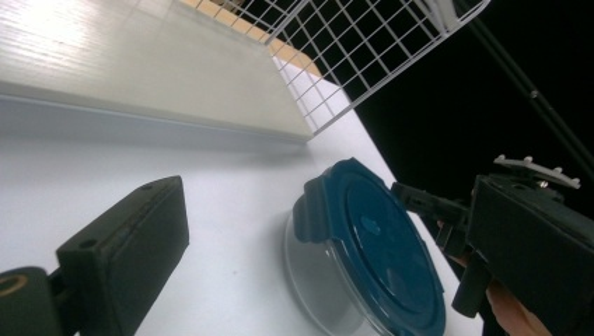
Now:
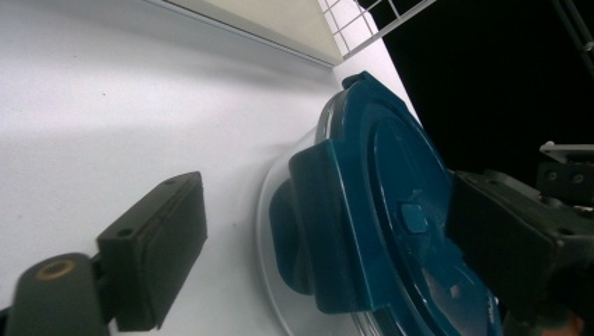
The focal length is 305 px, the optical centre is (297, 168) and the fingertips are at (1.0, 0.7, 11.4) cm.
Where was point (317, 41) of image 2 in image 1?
[289, 125]
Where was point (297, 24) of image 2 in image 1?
[270, 115]
